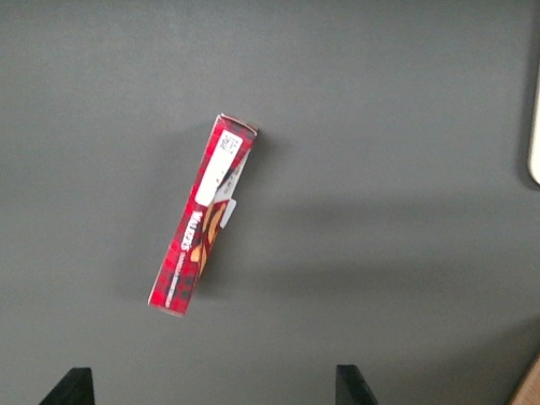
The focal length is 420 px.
What move do the gripper fingers need, in their own frame, to reach the box near x=202, y=230? -> 2.6 cm left; 1.5 cm up; 25.5 cm forward
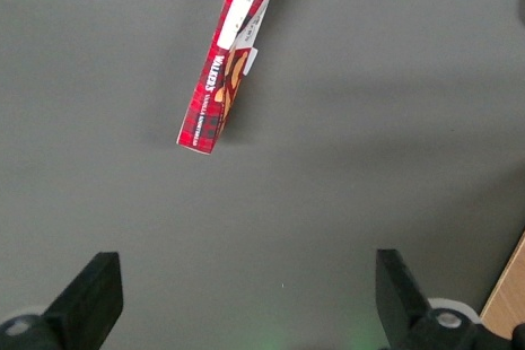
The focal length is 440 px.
What move do the gripper fingers need, in their own frame, to reach the red cookie box near x=227, y=59? -> 4.0 cm left; 5.8 cm up; 32.3 cm forward
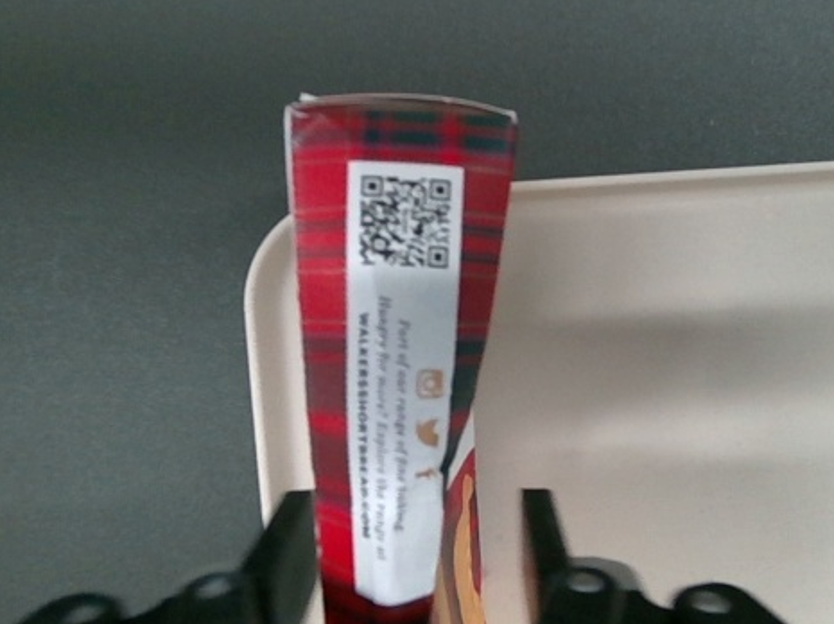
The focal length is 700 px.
What move do the gripper fingers need, in their own frame, to reach the tray near x=745, y=391? -> 11.1 cm right; 0.5 cm up; 8.0 cm forward
